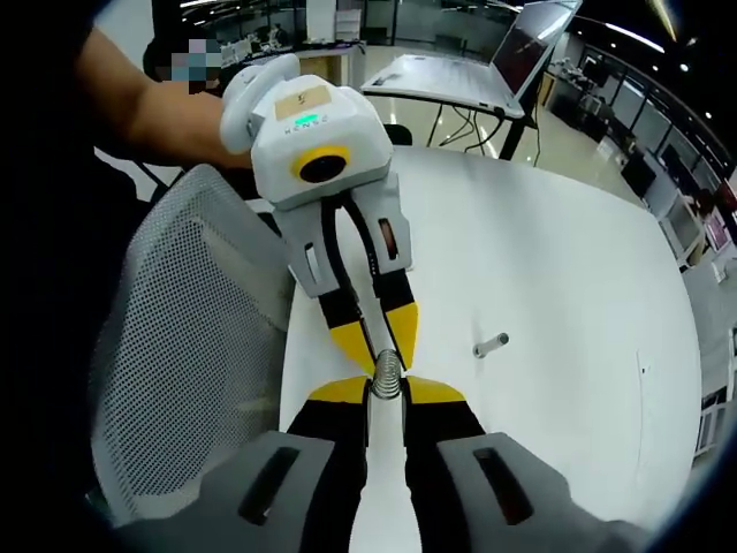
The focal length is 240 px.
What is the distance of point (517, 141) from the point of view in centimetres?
47.5

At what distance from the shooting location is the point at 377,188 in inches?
5.77

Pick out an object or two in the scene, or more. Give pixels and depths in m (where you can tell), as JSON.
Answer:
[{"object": "spring", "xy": [388, 376]}, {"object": "bare pin", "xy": [492, 343], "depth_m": 0.208}]

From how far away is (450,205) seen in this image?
1.183 feet

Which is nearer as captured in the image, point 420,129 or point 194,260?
point 194,260

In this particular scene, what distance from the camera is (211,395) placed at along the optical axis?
0.181 meters

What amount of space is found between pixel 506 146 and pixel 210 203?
63.6 centimetres

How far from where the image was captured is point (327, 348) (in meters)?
0.248

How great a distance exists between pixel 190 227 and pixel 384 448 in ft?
0.910

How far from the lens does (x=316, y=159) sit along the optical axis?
9.5 centimetres

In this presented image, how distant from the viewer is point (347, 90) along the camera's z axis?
96 mm

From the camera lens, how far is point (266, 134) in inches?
3.29

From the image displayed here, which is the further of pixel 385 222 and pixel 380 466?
pixel 380 466

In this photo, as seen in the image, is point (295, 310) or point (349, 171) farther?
point (295, 310)

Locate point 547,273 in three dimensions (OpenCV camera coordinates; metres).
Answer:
(0.256, 0.000, 0.305)

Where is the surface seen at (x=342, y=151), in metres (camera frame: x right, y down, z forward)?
(-0.015, -0.053, 0.097)

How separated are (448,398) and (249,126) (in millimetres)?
155

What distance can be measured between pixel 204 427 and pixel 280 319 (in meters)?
0.180
